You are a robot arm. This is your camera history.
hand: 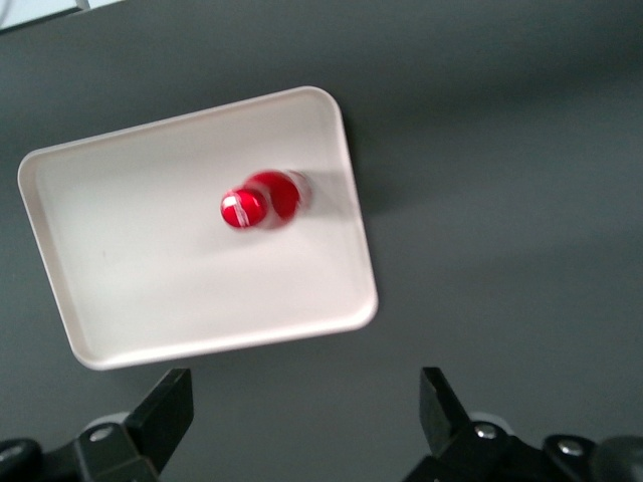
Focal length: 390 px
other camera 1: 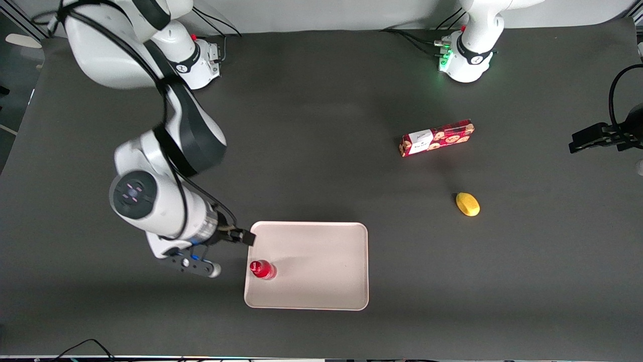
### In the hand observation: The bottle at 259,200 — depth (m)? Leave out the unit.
0.300

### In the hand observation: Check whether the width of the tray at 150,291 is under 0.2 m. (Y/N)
N

